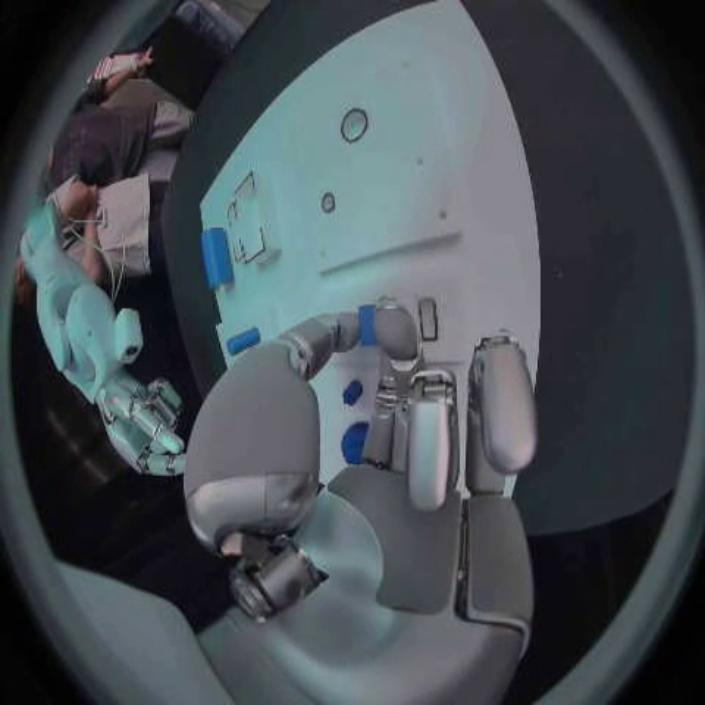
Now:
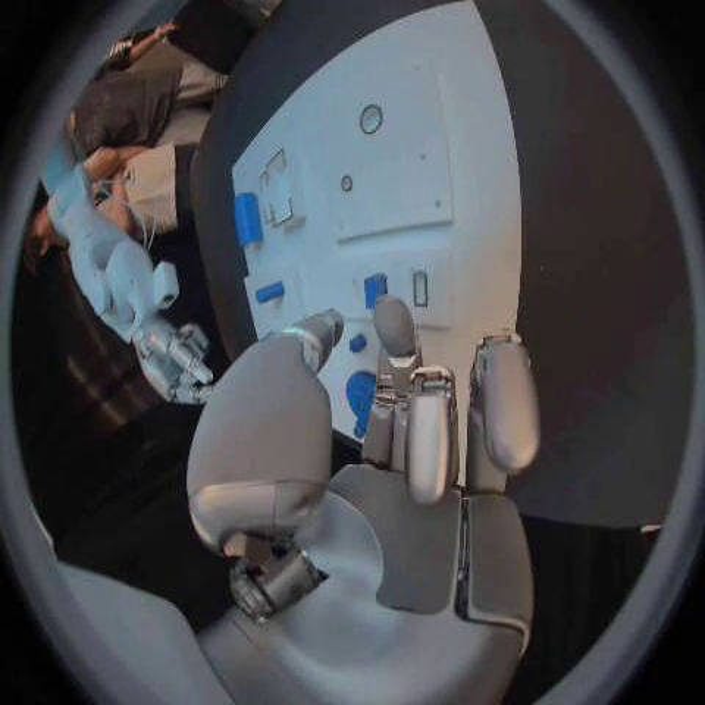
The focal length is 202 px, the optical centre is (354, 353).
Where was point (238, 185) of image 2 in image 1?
[206, 221]
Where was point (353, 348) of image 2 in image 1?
[347, 399]
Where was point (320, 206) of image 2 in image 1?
[297, 234]
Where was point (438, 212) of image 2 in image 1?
[443, 224]
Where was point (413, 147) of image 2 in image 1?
[407, 152]
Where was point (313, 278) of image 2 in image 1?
[293, 320]
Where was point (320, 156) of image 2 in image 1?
[295, 176]
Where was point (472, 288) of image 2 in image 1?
[487, 310]
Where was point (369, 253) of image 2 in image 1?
[359, 283]
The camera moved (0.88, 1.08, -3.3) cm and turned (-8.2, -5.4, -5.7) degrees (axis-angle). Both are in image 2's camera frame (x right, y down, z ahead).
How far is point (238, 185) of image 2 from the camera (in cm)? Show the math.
Match in image 1: (206, 221)
Lens distortion: too large to triangulate
Depth ~ 26.0 cm
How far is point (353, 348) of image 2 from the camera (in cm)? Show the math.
Match in image 1: (347, 399)
Lens distortion: too large to triangulate
Depth ~ 20.5 cm
